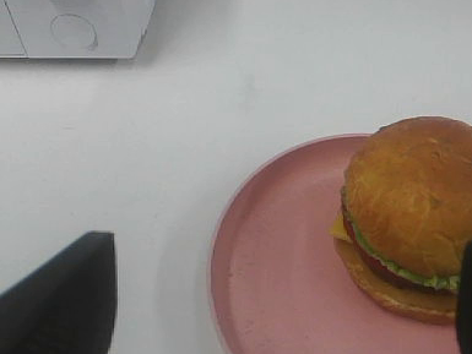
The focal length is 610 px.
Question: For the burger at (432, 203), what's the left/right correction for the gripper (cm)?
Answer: right 7.5

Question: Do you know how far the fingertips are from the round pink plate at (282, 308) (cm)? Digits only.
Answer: 26.3

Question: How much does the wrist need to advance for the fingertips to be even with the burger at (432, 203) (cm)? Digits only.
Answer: 18.0

